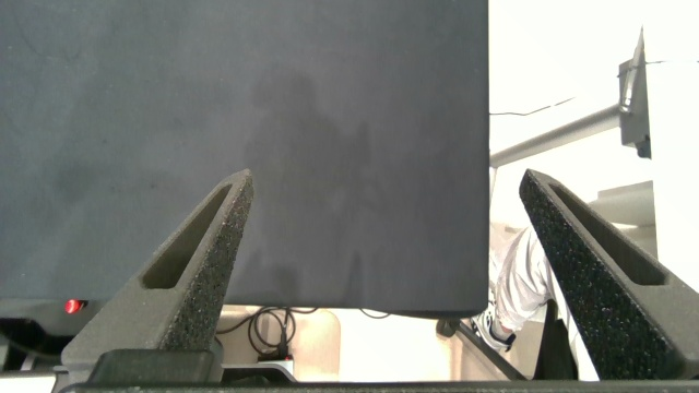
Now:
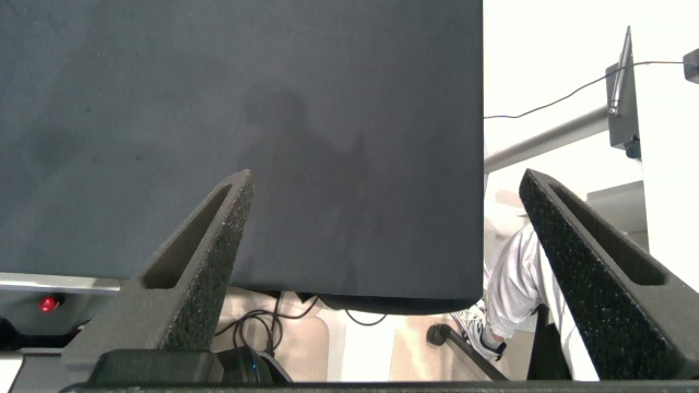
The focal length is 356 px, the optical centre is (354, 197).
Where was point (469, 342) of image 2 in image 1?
[478, 333]
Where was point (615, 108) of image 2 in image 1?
[627, 107]
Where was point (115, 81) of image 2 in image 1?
[127, 111]
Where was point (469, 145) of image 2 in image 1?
[474, 158]
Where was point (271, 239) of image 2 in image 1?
[281, 259]
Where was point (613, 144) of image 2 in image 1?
[624, 143]
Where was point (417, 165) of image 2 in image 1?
[423, 180]
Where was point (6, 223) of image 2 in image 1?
[34, 253]
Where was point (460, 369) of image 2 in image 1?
[469, 360]
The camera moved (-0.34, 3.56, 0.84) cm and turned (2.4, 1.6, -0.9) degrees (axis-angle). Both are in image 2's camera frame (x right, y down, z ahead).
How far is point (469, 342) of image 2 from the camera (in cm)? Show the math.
In image 1: (478, 333)
Lens distortion: small
Corrected for the turn = (478, 333) rotated by (-2.4, -1.6, 0.9) degrees = (467, 351)
Parallax in y = 351 - 342 = 9 px, too small to triangulate
Depth by eye ≈ 114.9 cm
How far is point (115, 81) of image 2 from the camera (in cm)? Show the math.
In image 1: (127, 111)
Lens distortion: small
Corrected for the turn = (127, 111) rotated by (-2.4, -1.6, 0.9) degrees = (116, 122)
Parallax in y = 122 - 81 = 41 px
Pixels from centre = 122 - 197 = -75 px
Depth = (focal length · move down - pixels from centre · move ahead) / parallax = (356 · 3.56 - (-75) · 0.84) / 41 = (1267.36 - (-63)) / 41 = 1330.36 / 41 = 32.4 cm
